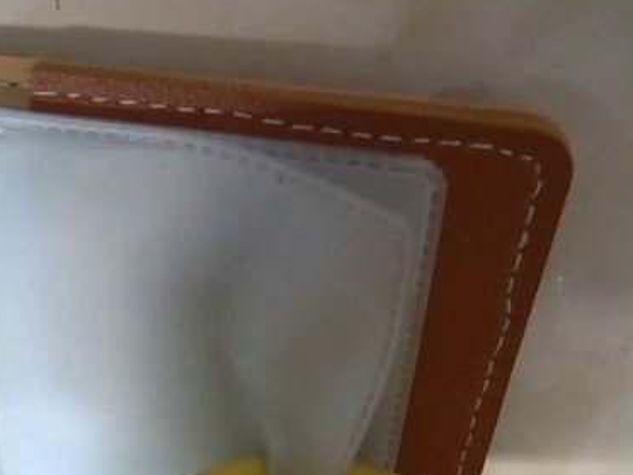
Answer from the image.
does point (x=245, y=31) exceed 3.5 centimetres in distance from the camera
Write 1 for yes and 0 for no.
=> 1
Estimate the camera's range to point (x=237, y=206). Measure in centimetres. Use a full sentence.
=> In this image, the depth of point (x=237, y=206) is roughly 7.8 centimetres.
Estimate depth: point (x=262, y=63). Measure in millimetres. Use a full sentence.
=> In camera coordinates, point (x=262, y=63) has a depth of 73 millimetres.
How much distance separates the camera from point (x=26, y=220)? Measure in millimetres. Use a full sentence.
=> The camera sees point (x=26, y=220) at a depth of 79 millimetres.
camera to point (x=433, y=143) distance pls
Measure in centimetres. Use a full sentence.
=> The distance from the camera to point (x=433, y=143) is 7.4 centimetres.
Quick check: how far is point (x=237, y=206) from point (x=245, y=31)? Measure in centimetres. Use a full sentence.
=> The distance separating point (x=237, y=206) and point (x=245, y=31) is roughly 2.0 centimetres.
